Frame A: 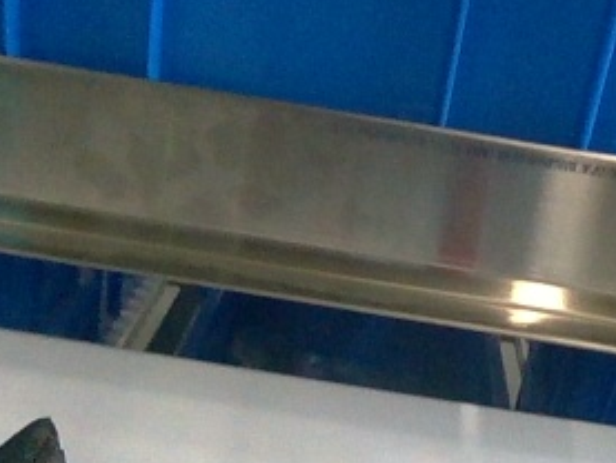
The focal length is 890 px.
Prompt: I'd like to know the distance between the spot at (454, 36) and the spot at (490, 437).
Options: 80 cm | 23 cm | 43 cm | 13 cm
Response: 23 cm

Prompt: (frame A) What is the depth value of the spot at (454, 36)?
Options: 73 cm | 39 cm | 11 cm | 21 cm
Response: 39 cm

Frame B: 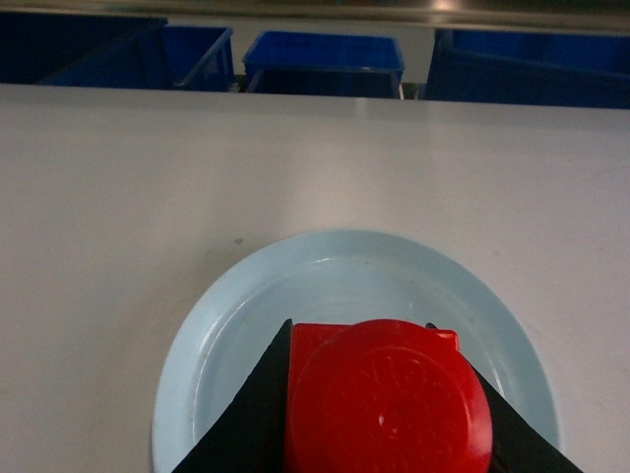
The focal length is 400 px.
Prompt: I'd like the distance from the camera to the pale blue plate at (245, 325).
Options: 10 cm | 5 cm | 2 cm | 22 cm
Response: 22 cm

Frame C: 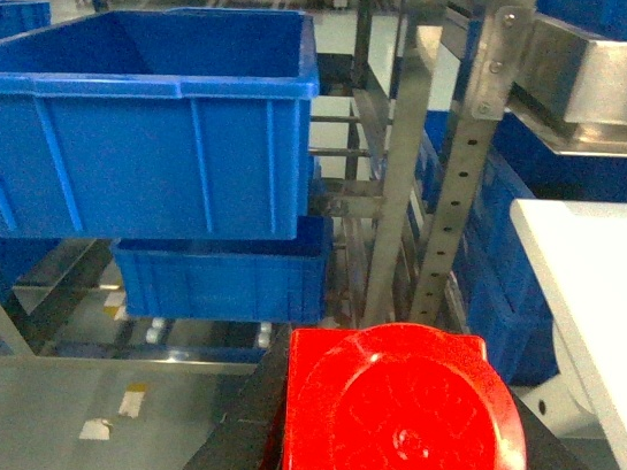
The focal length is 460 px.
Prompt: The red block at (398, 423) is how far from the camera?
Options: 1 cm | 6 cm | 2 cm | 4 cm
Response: 6 cm

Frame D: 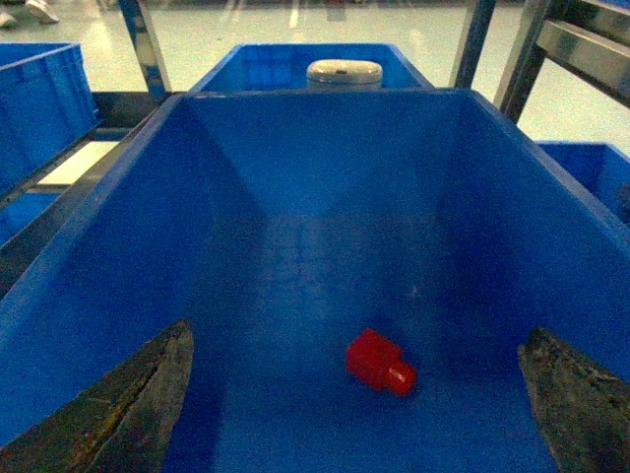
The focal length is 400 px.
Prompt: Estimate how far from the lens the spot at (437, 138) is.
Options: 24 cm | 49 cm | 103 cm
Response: 49 cm

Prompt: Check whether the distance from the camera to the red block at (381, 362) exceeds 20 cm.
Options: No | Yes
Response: Yes

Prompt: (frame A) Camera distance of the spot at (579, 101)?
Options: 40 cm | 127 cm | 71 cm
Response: 40 cm

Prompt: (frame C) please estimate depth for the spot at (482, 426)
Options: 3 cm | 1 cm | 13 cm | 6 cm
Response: 6 cm

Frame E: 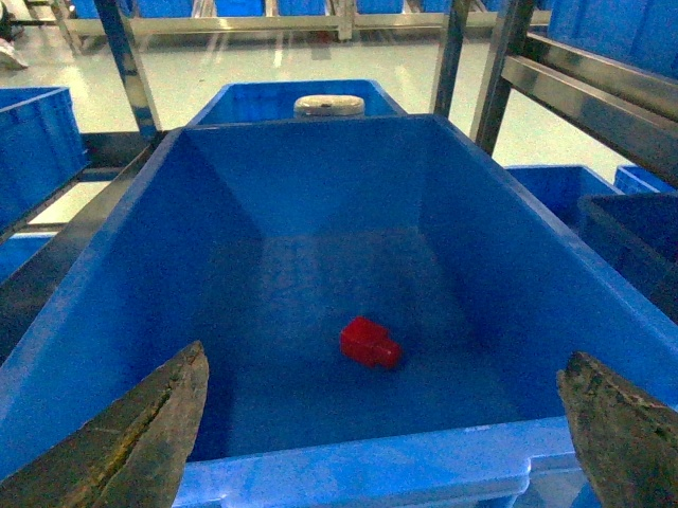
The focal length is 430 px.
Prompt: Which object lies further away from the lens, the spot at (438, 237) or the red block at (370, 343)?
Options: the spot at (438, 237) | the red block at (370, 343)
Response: the spot at (438, 237)

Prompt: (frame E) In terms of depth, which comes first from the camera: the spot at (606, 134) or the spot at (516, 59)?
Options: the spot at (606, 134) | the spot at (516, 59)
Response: the spot at (606, 134)

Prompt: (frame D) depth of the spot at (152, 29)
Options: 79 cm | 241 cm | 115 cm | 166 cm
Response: 79 cm

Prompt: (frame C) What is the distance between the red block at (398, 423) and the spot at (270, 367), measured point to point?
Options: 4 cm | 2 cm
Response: 2 cm

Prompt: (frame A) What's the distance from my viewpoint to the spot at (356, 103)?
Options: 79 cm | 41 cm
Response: 41 cm

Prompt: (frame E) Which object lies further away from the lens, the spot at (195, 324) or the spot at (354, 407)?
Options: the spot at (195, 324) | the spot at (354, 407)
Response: the spot at (195, 324)

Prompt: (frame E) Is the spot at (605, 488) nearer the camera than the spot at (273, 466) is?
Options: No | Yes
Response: Yes

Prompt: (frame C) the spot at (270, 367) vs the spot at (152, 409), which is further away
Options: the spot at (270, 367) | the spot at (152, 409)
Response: the spot at (152, 409)

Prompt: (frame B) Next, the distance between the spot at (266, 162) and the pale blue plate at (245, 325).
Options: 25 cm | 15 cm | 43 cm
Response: 15 cm

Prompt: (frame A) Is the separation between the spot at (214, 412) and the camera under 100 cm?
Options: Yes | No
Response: Yes

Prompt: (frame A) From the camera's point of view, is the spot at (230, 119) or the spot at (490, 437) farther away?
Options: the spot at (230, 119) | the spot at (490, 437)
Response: the spot at (490, 437)

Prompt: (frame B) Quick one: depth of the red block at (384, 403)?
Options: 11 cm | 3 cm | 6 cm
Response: 6 cm

